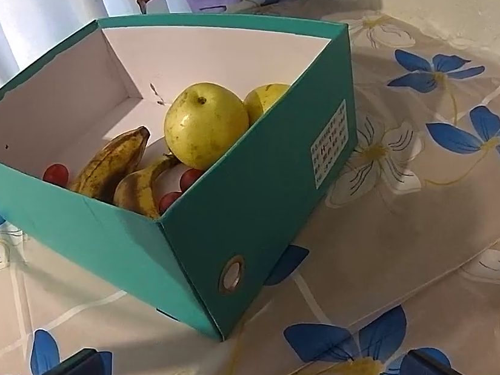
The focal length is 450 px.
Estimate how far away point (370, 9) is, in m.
0.515
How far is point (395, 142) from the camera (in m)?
0.354
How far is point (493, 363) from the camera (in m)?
0.225
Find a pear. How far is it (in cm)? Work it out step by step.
Position in the image: (206, 123)
Endpoints: (172, 153), (233, 92)
Apparent size = √((233 - 172)² + (153 - 92)²) = 86 px
Actual size ≈ 6.2 cm
Depth = focal length · actual size / apparent size = 450 · 6.2 / 86 = 32.4 cm
